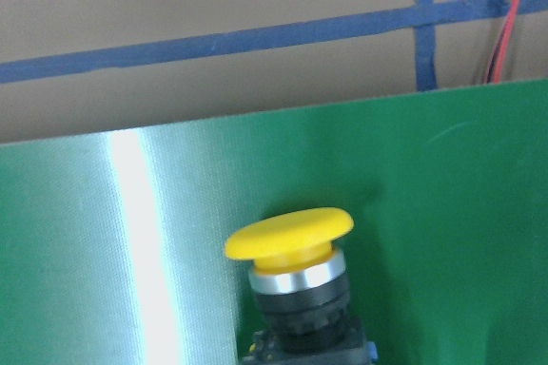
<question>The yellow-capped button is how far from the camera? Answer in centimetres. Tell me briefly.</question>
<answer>13 cm, roughly.</answer>
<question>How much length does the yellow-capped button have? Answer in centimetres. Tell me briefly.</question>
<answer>Roughly 4 cm at its longest.</answer>
